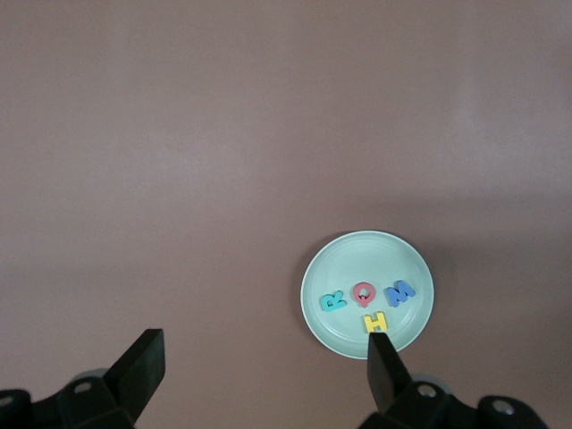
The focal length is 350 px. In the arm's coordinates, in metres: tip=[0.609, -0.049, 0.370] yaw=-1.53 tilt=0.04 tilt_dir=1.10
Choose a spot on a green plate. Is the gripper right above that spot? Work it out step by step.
Green plate: at (368, 279)
Spot straight below the gripper: (290, 241)
Gap right in the picture ≈ 0.119 m
Gap up in the picture ≈ -0.061 m
Picture right, in the arm's axes = (cos(yaw), sin(yaw)) = (cos(-1.53), sin(-1.53)) = (0.041, -0.999)
Picture up, in the arm's axes = (-sin(yaw), cos(yaw)) = (0.999, 0.041)
Move = gap right × picture right + gap up × picture up = 0.119 × (0.041, -0.999) + (-0.061) × (0.999, 0.041) = (-0.056, -0.121) m
New position = tip + move = (0.609, -0.049) + (-0.056, -0.121) = (0.553, -0.170) m
Distance to move = √((-0.056)² + (-0.121)²) = 0.133 m
Lined up (within 0.02 m)? 0.133 ≥ 0.02, so no
